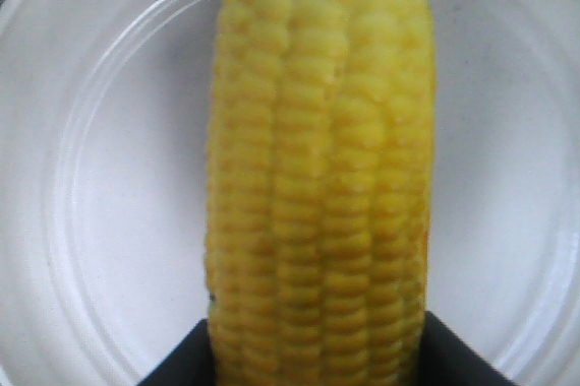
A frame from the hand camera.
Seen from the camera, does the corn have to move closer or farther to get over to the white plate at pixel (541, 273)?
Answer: farther
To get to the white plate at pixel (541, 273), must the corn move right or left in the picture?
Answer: right
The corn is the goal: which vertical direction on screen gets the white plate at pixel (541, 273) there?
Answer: up
